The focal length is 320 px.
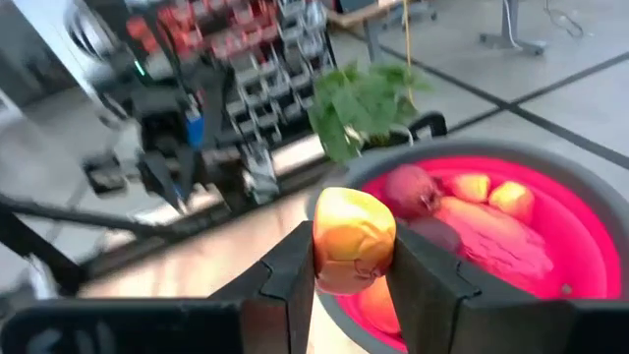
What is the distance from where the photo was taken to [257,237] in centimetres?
59.4

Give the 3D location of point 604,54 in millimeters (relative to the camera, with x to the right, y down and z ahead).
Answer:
(1994, -859, 2179)

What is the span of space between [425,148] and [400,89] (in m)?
0.18

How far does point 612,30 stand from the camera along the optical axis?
237.7 cm

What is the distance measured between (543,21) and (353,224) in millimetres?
3711

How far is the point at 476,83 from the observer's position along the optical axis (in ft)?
8.01

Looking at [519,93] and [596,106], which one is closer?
[596,106]

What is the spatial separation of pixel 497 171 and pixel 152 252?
2.077 feet

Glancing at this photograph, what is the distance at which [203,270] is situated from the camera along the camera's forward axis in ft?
1.88

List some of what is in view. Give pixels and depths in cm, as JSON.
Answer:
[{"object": "yellow-orange fruit", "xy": [352, 236], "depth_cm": 8.8}]

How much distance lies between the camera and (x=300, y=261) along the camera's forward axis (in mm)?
74

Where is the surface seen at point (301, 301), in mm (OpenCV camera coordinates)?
(-4, 28, 73)

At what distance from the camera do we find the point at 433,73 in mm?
2804

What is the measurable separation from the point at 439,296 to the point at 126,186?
0.43 metres

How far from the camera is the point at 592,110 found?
182.8 cm

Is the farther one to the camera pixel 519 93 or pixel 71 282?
pixel 519 93

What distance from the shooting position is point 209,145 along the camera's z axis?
1.340 ft

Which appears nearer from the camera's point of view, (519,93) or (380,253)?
(380,253)
